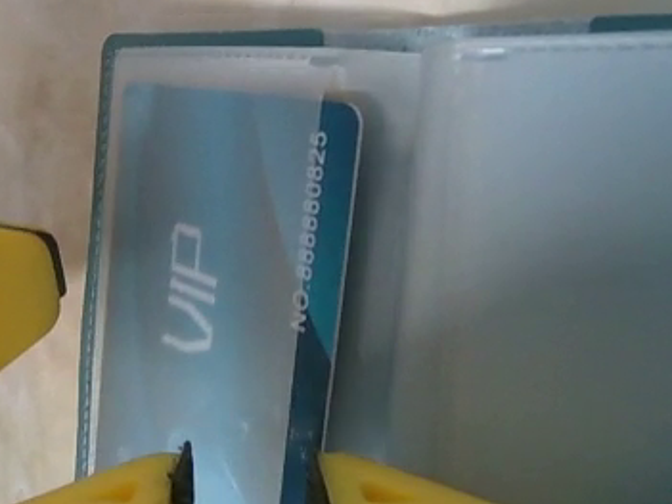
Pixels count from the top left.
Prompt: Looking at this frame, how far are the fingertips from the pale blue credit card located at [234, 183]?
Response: Approximately 42 millimetres

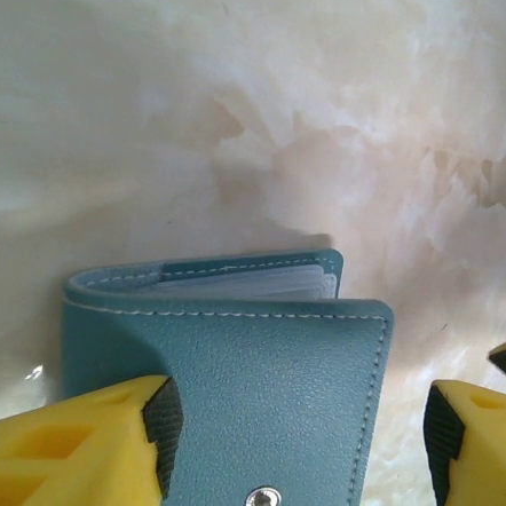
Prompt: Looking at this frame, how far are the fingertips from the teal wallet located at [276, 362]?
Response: Approximately 11 millimetres

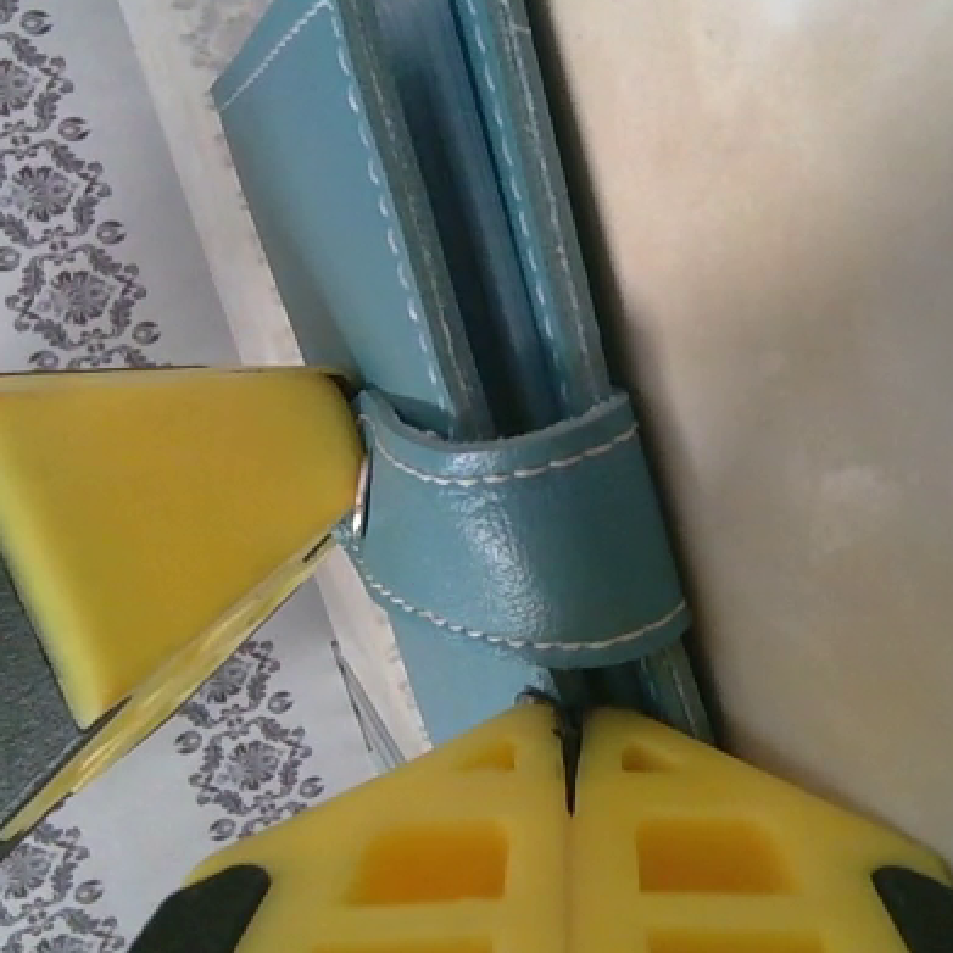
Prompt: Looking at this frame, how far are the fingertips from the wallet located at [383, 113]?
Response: Approximately 62 millimetres

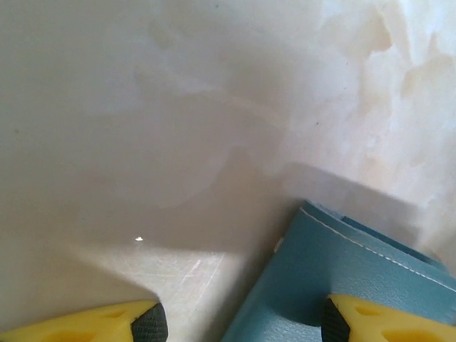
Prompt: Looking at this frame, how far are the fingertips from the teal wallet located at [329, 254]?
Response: Approximately 30 millimetres

